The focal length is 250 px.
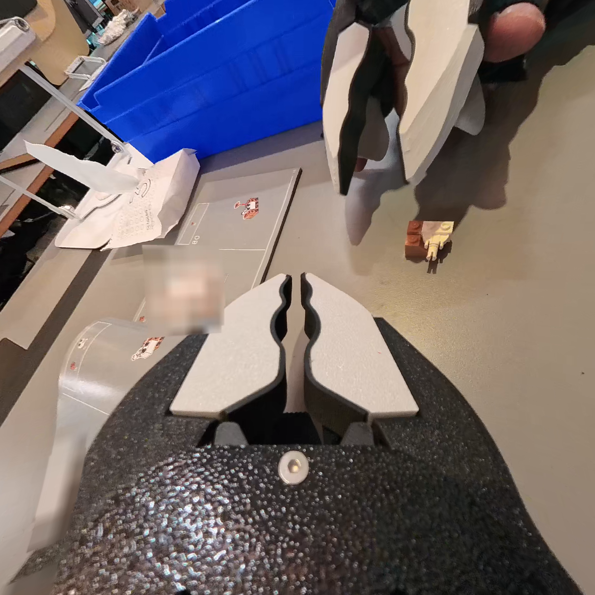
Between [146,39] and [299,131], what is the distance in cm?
28.8

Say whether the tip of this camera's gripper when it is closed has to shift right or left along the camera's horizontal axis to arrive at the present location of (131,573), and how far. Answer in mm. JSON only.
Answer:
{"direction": "left", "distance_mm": 24}

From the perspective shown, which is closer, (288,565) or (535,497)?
(288,565)

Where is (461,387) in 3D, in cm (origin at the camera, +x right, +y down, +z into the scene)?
(8.2, 4.5, 12.4)

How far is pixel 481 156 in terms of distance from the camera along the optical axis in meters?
0.174

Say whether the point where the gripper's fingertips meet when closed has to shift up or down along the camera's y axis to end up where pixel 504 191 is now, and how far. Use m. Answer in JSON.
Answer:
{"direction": "up", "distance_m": 0.056}

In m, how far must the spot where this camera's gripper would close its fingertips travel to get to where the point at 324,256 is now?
0.056

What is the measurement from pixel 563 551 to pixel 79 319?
0.399 m

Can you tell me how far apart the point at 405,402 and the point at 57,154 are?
42.6 centimetres

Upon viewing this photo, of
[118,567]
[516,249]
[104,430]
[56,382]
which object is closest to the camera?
[118,567]

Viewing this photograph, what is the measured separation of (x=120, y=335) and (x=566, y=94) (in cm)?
35.3

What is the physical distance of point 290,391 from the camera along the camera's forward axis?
156mm

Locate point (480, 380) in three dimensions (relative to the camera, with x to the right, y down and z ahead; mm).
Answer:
(90, 41, 123)

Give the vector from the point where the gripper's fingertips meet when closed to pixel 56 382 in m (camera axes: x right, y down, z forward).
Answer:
(-0.241, 0.096, 0.107)

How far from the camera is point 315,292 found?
0.110 metres

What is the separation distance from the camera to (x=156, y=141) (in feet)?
1.021

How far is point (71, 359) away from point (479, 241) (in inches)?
11.58

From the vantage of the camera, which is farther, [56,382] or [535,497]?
[56,382]

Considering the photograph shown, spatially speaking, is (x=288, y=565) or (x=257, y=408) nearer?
(x=288, y=565)

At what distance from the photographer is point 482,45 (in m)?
0.102

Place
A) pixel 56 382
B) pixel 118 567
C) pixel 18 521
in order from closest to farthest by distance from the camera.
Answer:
pixel 118 567, pixel 18 521, pixel 56 382

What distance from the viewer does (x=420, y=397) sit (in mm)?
67

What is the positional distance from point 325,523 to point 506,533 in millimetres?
32

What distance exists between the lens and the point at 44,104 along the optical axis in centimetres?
163.5

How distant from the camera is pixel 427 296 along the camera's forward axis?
0.489ft

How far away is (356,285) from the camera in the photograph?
170 millimetres

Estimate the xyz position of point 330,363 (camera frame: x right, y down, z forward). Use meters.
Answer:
(0.010, 0.020, 0.076)
